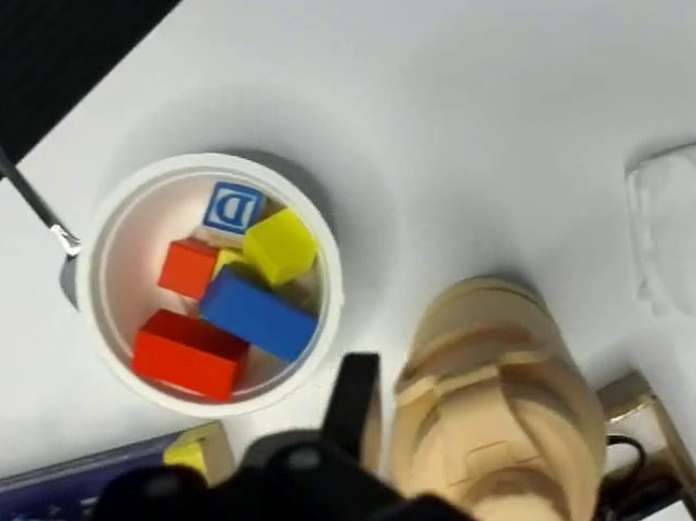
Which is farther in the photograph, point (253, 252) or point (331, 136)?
point (331, 136)

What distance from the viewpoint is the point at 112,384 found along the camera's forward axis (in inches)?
21.65

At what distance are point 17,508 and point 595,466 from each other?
0.397 metres

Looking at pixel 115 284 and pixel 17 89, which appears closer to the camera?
pixel 115 284

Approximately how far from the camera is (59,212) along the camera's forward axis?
544 millimetres

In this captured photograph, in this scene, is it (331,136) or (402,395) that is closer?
(402,395)

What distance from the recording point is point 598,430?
0.965 ft

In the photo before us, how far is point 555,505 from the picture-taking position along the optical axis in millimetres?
256

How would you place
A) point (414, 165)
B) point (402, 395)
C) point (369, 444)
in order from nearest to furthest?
point (369, 444)
point (402, 395)
point (414, 165)

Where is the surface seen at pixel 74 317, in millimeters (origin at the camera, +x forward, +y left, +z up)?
(549, 180, -39)

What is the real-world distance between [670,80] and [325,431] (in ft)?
1.404

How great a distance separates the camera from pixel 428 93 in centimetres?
49.9

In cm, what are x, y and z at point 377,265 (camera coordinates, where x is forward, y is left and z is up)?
(51.7, -2.0, -0.4)

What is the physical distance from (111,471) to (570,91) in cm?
37.9

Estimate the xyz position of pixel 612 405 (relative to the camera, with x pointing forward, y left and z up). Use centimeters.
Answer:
(48.2, -16.8, -9.2)

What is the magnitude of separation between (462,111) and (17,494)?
374 mm

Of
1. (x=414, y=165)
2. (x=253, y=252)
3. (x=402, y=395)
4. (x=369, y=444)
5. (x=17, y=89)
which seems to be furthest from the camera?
(x=17, y=89)

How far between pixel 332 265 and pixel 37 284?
0.217m

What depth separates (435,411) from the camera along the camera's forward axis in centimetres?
28.7

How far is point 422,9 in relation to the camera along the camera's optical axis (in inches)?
19.51

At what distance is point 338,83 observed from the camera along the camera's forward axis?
50.8 centimetres

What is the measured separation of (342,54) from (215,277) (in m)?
0.161

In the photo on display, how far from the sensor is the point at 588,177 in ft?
1.606
